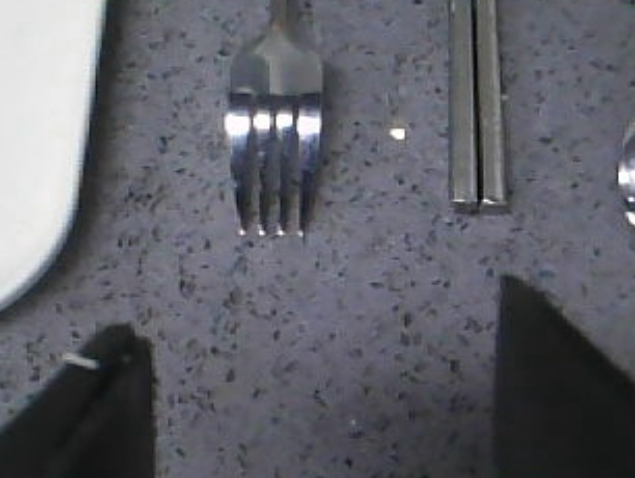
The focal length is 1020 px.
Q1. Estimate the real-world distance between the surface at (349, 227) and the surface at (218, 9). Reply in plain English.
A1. The direct distance between the surface at (349, 227) and the surface at (218, 9) works out to 72 mm.

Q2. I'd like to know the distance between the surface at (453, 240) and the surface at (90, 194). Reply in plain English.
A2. The distance from the surface at (453, 240) to the surface at (90, 194) is 90 mm.

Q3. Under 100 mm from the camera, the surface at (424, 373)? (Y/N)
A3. N.

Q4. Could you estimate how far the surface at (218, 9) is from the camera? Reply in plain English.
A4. Relative to the camera, the surface at (218, 9) sits at a depth of 273 mm.

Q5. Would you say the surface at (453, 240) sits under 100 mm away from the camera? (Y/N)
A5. N.

